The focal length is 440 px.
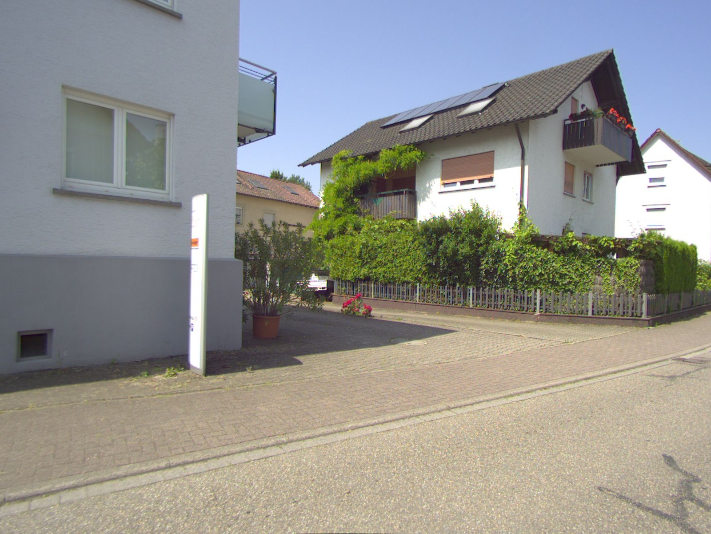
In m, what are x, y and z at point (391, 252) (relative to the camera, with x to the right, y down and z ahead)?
(1.38, -0.54, 16.80)

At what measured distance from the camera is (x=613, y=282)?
43.0ft

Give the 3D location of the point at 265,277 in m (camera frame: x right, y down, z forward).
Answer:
(-1.79, 0.19, 8.68)

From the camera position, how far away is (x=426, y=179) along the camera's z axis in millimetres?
19207

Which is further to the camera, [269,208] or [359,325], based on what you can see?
[269,208]

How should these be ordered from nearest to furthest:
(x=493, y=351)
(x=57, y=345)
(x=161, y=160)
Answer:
(x=57, y=345) → (x=161, y=160) → (x=493, y=351)

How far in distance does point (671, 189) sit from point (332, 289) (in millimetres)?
22108

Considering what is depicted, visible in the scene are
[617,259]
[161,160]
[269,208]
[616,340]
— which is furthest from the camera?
[269,208]

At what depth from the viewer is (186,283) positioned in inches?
265

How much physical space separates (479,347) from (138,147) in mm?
6758

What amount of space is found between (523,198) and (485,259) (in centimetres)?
358

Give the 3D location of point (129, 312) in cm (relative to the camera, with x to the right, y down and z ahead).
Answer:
(-323, 62, 620)

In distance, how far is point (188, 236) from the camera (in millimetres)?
6757

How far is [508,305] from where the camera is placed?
13.9 metres

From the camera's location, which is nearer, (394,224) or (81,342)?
(81,342)

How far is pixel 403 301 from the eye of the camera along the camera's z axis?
16428 millimetres

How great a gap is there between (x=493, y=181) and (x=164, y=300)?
13.8 m

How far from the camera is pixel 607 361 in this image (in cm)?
739

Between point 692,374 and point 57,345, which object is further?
point 692,374

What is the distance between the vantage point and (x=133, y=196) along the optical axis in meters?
6.26

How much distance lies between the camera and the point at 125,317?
617 centimetres

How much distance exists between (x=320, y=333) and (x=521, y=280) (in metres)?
7.42

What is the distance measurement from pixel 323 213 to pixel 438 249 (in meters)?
8.41
